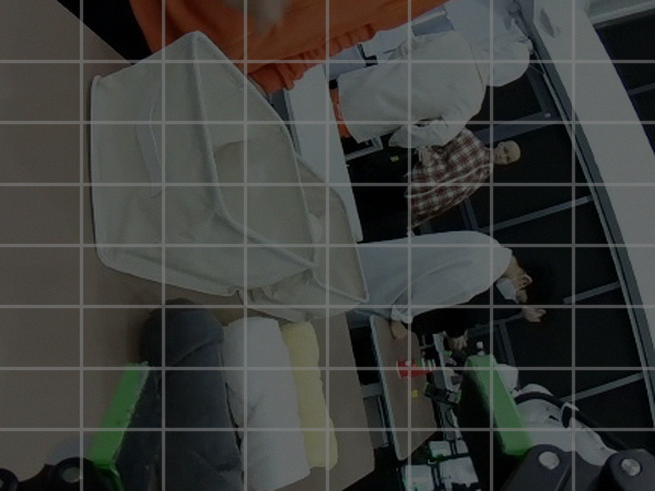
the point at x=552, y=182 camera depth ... 4.33 m.
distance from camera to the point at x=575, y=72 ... 4.25 m.
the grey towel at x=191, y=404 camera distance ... 0.47 m.
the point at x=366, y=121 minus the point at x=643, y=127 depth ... -1.71 m.
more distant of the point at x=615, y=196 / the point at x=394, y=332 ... The point at x=615, y=196.
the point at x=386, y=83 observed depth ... 2.14 m.
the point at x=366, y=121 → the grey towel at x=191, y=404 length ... 1.87 m.
